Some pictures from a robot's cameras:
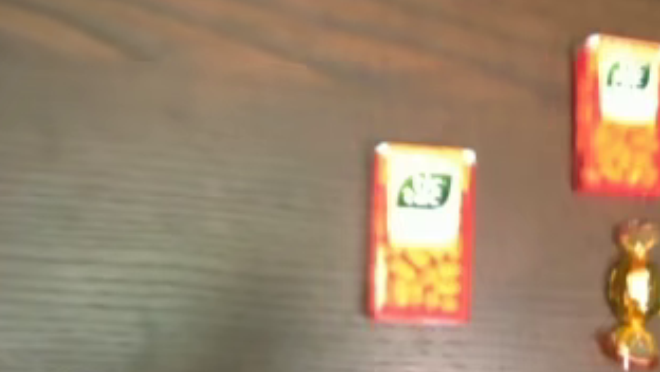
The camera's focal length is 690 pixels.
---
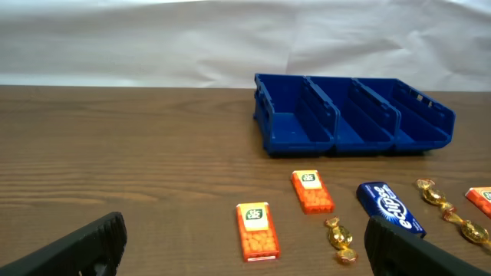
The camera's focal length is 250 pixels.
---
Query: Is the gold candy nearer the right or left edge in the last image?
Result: right
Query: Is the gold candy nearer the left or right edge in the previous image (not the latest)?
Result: right
